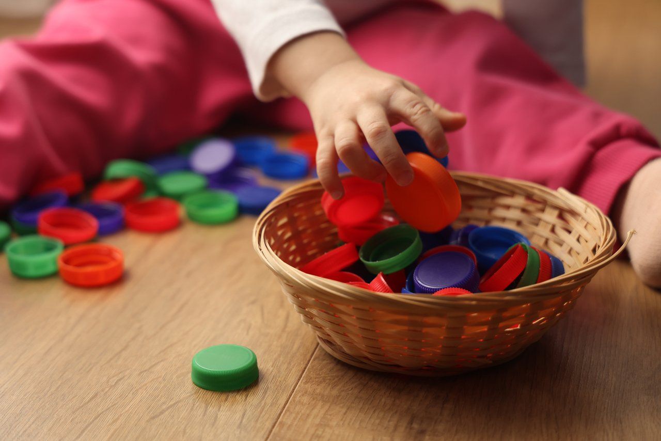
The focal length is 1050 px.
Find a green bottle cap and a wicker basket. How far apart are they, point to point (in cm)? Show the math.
Green bottle cap: at (224, 367), depth ≈ 60.2 cm
Wicker basket: at (430, 315), depth ≈ 54.9 cm
Offset across the image ≈ 11.9 cm
Depth offset = 60.2 - 54.9 = 5.3 cm
Total distance = √(offset across the image² + depth offset²) = √(11.9² + 5.3²) = 13.0 cm
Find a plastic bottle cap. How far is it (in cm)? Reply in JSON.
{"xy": [425, 195], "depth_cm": 64.4}
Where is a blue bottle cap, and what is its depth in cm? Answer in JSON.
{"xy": [445, 273], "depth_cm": 61.9}
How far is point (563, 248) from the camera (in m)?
0.680
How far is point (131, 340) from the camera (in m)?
0.657
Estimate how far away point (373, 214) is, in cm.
68.6
